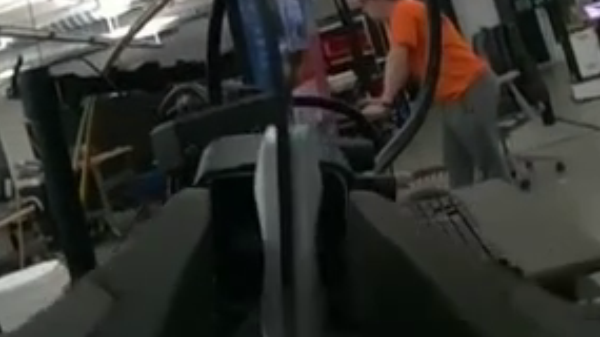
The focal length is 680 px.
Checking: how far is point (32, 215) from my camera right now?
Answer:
about 4.787 m
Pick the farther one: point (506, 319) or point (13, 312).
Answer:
point (13, 312)
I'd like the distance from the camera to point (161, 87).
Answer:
about 1.170 m
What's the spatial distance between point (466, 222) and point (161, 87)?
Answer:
about 0.562 m
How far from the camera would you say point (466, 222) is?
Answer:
about 1.181 m
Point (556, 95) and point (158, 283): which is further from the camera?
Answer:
point (556, 95)
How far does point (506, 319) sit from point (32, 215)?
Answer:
about 5.116 m
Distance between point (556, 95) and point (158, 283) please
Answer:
about 5.852 m
